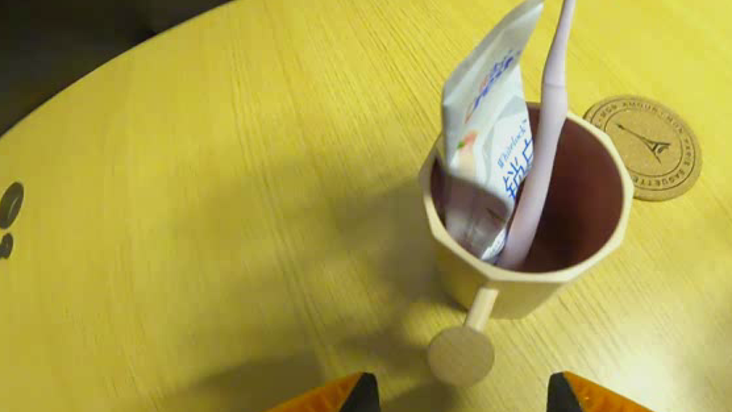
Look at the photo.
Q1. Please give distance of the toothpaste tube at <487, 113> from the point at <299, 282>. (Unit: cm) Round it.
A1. 17 cm

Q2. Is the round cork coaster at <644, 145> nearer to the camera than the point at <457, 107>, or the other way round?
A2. the point at <457, 107>

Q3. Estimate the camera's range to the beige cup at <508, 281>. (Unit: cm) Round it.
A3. 12 cm

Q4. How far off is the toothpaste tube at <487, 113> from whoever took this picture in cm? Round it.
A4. 10 cm

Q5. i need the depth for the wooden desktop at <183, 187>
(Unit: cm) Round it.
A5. 28 cm

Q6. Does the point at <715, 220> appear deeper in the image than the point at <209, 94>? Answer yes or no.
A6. no

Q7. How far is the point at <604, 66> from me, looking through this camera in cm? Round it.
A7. 27 cm

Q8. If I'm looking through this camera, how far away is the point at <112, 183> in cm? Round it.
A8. 29 cm

